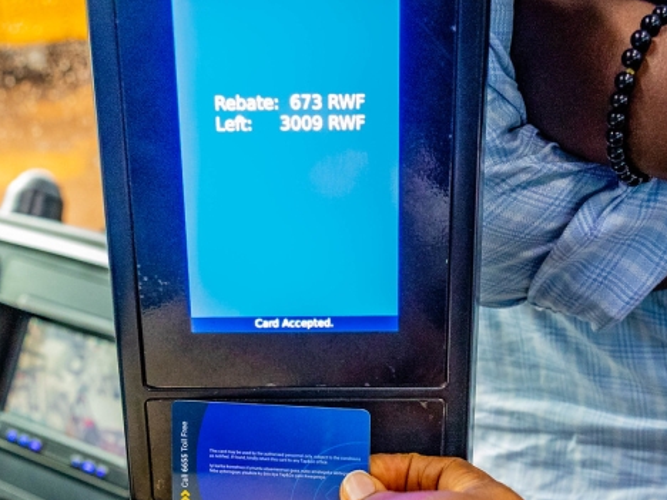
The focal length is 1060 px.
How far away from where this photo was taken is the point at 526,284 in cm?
67

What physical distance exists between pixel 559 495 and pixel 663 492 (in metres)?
0.07

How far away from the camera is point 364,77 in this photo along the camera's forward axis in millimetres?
533

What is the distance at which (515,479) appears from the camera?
0.77m

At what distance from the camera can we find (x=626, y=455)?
72 cm

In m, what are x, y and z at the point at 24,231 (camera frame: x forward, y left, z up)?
(1.36, 0.37, 0.02)

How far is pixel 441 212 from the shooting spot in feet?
1.81

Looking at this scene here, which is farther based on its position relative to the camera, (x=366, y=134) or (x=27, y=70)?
(x=27, y=70)

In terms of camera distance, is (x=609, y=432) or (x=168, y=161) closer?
(x=168, y=161)

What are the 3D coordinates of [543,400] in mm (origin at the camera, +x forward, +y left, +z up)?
(747, -151, -108)

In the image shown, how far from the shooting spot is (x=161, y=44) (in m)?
0.54

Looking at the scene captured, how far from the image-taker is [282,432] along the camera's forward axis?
0.59 m

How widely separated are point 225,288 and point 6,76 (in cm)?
143

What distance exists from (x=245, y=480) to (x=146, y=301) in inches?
4.5

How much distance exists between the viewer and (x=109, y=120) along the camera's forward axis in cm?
55

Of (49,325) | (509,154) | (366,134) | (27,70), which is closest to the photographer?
(366,134)

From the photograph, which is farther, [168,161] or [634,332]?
[634,332]

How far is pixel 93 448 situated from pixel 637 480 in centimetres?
69

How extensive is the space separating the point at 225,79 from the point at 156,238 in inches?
3.7

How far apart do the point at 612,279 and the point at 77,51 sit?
1.00 m

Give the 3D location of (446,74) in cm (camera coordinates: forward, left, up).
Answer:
(53, -6, 9)

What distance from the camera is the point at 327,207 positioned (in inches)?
21.9

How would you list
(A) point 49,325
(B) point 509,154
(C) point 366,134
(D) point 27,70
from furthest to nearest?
(D) point 27,70 > (A) point 49,325 > (B) point 509,154 > (C) point 366,134
